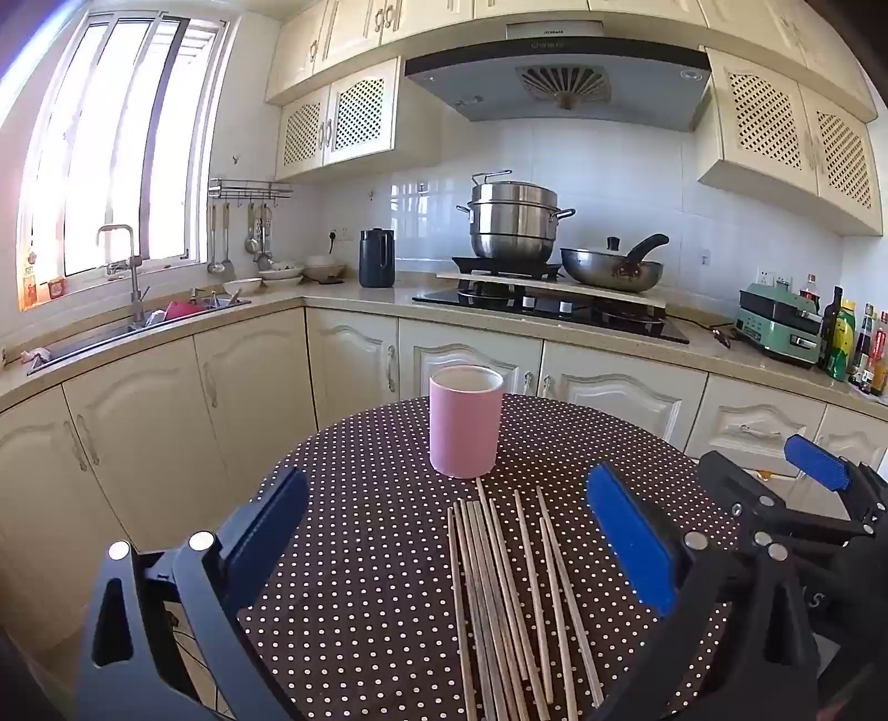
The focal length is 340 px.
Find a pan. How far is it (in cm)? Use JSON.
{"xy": [605, 269], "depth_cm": 78.5}
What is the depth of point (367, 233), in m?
1.184
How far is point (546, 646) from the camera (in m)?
0.182
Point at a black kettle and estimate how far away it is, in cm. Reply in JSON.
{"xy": [377, 244], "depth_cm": 119.2}
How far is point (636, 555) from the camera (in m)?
0.078
